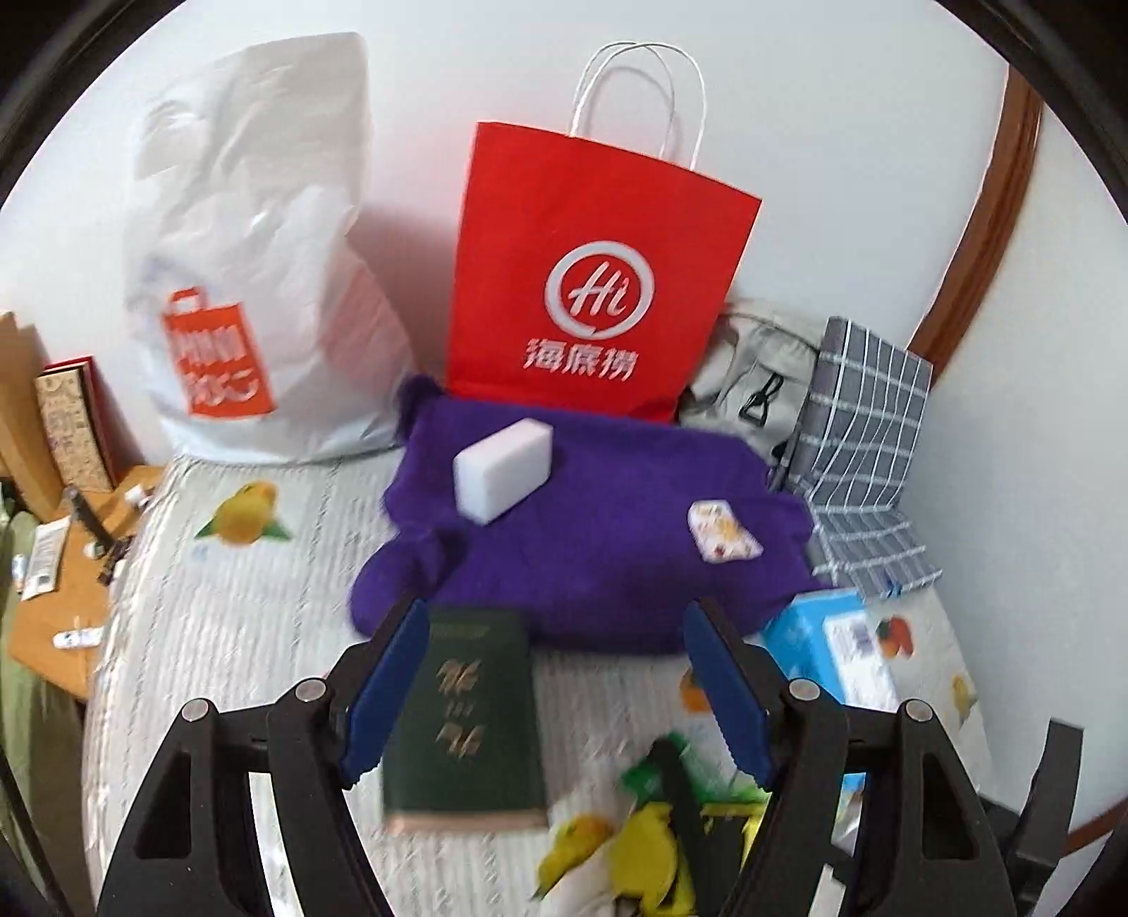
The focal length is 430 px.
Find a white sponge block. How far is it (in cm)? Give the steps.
Location: (503, 470)
Edges: (455, 501), (553, 432)
Apparent size = sqrt((553 - 455)**2 + (501 - 432)**2) = 120 px
Actual size ~ 9.2 cm
Distance from the camera = focal length * actual size / apparent size = 430 * 9.2 / 120 = 33.0 cm
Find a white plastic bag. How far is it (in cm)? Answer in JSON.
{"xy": [261, 283], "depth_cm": 18.2}
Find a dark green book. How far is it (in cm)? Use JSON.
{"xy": [466, 713], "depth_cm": 18.3}
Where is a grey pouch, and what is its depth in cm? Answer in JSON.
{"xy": [758, 381], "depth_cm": 41.1}
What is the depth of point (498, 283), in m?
0.30
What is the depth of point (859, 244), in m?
0.40
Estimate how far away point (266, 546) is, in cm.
26.9
